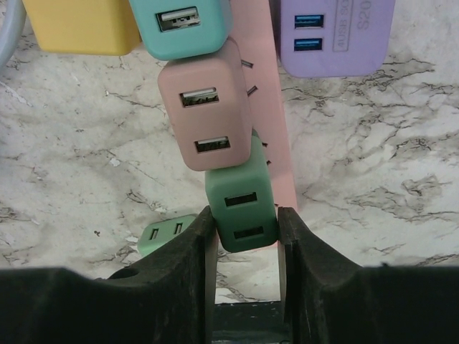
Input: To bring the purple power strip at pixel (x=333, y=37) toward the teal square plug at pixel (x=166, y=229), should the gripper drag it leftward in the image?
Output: Yes.
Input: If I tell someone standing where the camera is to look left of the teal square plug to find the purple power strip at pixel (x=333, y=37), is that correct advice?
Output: No.
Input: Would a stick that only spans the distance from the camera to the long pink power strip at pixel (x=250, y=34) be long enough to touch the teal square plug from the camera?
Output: No.
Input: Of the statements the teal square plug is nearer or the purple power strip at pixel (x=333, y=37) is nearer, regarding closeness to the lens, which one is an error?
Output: The teal square plug is nearer.
